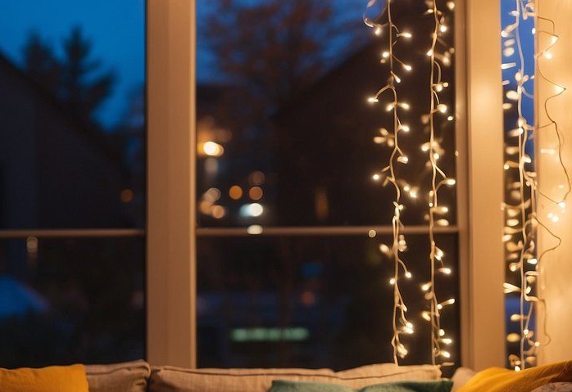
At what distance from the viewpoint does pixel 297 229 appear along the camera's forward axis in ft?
11.0

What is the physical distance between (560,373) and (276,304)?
1256mm

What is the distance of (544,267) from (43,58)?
217cm

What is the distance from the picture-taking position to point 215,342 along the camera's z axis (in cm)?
335

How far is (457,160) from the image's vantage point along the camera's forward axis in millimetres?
3399

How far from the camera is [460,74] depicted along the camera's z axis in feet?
11.2

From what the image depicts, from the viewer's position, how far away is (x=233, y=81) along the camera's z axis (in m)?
3.38

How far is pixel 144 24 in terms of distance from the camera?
3.39 m

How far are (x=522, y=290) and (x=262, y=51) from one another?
1420mm

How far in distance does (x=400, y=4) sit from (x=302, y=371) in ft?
5.00

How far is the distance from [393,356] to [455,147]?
0.89 metres

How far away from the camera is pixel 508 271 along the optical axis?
11.1ft

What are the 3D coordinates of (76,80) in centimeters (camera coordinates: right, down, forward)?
(-85, -47, 337)

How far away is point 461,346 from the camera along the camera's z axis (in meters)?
3.37

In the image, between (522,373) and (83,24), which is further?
(83,24)

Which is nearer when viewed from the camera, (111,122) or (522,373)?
(522,373)

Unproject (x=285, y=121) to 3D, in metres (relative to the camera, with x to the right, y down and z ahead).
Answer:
(0.00, -0.30, 3.38)

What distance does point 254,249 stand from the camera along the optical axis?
3.37 metres

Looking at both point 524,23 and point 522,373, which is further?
point 524,23

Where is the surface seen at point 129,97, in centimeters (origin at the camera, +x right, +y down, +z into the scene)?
(-63, -40, 336)

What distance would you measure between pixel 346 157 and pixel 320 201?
0.21m
